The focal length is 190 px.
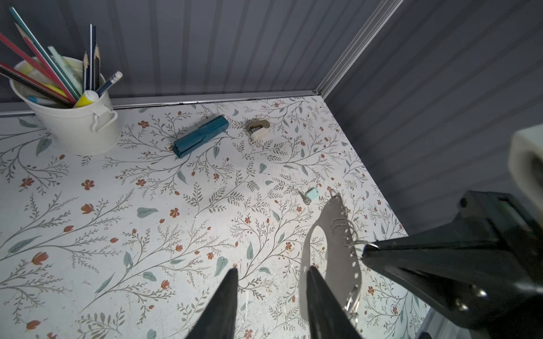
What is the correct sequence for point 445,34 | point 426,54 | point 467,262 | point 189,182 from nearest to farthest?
1. point 467,262
2. point 189,182
3. point 445,34
4. point 426,54

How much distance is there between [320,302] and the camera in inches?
2.81

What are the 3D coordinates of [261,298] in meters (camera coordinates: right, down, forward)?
(-0.019, 0.226, 0.357)

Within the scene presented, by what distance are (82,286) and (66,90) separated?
269 mm

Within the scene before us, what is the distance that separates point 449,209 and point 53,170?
91.0cm

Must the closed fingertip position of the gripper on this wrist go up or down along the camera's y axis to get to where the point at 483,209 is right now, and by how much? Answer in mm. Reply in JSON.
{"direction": "up", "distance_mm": 24}

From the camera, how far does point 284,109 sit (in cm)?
62.2

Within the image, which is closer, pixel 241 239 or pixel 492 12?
pixel 241 239

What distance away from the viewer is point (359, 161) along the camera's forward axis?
2.198ft

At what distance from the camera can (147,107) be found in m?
0.427

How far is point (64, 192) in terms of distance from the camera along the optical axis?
0.304 m

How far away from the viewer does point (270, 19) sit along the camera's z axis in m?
0.439

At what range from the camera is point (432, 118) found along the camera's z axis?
53.4cm

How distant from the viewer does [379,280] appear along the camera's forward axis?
1.591ft

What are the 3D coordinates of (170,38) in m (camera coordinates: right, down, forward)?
(-0.199, -0.243, 0.377)

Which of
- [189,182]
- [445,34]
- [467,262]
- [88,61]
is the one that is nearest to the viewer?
[467,262]

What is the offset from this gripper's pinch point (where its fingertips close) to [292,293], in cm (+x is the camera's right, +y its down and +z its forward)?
(4.3, 18.3, 28.9)

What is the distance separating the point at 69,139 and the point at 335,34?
0.669m

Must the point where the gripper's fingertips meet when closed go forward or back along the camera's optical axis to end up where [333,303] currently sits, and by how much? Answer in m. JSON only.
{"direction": "back", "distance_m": 0.024}

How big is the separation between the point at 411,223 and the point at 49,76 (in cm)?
92.1

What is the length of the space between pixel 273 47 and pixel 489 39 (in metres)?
0.489

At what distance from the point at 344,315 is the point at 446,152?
659 mm

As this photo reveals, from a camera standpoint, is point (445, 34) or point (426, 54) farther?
point (426, 54)

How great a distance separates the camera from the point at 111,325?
0.866 feet

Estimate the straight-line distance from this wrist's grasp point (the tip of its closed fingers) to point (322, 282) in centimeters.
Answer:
2.7

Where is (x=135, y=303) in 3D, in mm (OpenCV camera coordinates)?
(-203, 187, 283)

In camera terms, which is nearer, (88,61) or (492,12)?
(88,61)
